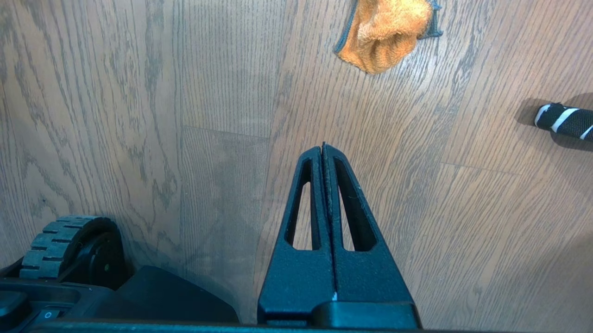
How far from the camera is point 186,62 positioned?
39.8 centimetres

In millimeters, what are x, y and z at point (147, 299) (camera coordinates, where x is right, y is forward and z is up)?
(-204, 407, -184)

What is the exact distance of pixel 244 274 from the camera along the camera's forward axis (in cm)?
52.1

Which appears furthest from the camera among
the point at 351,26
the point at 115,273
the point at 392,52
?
the point at 115,273

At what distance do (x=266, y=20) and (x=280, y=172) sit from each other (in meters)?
0.21

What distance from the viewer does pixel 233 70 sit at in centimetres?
40.0

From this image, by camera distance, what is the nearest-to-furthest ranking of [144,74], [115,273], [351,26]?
[351,26]
[144,74]
[115,273]

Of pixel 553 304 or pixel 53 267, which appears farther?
pixel 553 304

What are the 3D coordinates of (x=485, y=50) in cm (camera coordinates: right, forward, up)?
(24.2, 37.3, 14.6)

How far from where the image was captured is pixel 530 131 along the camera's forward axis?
1.329 feet

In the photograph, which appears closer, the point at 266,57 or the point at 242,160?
the point at 266,57

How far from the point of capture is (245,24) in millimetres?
379

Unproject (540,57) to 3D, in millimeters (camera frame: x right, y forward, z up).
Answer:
(312, 372, 138)

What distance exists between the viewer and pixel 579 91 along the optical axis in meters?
0.38

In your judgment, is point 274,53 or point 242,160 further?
point 242,160

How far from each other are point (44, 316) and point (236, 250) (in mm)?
255

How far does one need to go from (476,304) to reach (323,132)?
417mm

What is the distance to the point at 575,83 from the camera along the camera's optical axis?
0.38 m

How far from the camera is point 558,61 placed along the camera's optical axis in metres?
0.37

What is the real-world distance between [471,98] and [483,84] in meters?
0.02

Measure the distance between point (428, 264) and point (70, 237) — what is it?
0.54m

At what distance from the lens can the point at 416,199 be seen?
458mm

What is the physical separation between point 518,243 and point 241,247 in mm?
451
